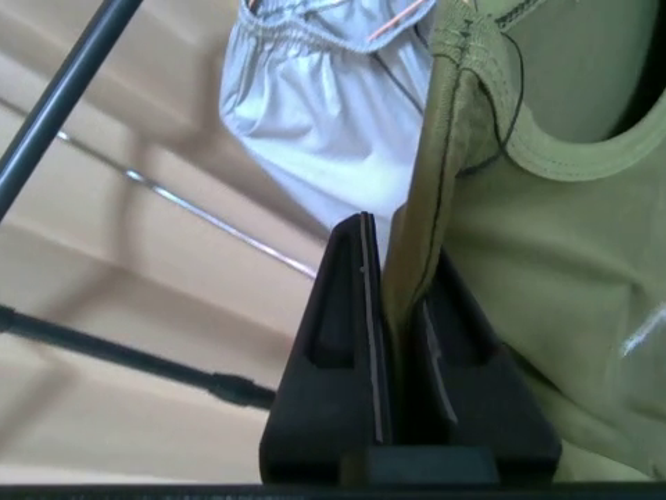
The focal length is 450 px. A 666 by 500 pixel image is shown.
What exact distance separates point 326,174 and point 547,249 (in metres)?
0.52

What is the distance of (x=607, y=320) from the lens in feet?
0.71

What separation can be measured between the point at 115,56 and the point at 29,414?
1.574 ft

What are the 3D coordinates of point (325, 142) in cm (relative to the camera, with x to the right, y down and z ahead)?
(-1.0, -15.1, 64.2)

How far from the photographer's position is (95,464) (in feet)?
2.19

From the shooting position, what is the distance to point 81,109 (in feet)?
1.65

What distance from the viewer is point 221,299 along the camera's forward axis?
762 mm

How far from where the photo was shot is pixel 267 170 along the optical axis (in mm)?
666

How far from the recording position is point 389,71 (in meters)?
0.53

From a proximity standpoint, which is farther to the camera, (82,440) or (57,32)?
(82,440)

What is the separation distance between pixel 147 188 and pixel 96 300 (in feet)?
0.58

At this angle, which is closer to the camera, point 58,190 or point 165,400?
point 58,190

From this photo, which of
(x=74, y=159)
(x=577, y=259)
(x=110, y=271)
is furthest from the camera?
(x=110, y=271)

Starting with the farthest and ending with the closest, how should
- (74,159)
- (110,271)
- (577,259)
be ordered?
1. (110,271)
2. (74,159)
3. (577,259)

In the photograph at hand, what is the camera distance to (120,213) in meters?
0.60

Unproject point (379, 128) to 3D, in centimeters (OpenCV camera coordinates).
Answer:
(6.5, -16.7, 62.5)

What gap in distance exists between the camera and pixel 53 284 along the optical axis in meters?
0.59

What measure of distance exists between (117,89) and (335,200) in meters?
0.33

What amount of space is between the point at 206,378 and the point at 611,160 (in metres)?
0.46

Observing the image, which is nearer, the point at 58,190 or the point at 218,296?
the point at 58,190

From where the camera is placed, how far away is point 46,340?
0.42 metres

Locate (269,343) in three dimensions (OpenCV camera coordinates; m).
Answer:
(-0.116, 0.173, 0.851)

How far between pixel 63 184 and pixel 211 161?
7.32 inches
